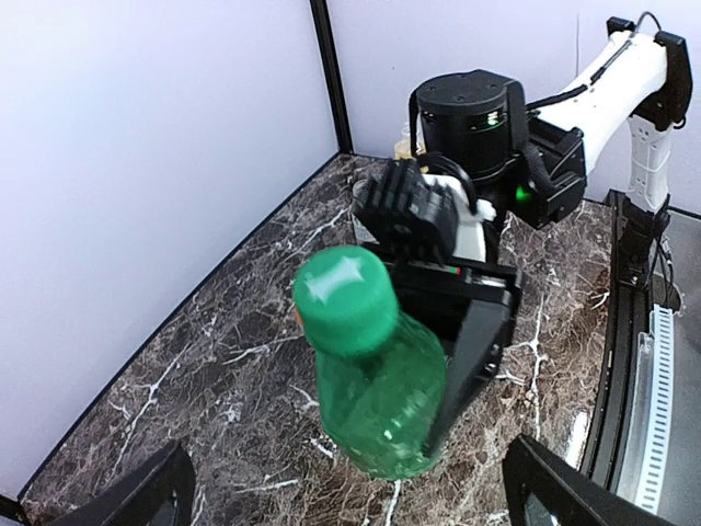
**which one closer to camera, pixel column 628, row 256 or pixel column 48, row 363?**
pixel column 48, row 363

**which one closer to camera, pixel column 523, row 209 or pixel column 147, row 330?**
pixel column 523, row 209

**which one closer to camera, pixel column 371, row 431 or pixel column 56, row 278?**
pixel column 371, row 431

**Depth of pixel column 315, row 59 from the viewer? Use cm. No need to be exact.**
It's about 87 cm away.

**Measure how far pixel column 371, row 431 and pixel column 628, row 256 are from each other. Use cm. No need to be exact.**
~67 cm

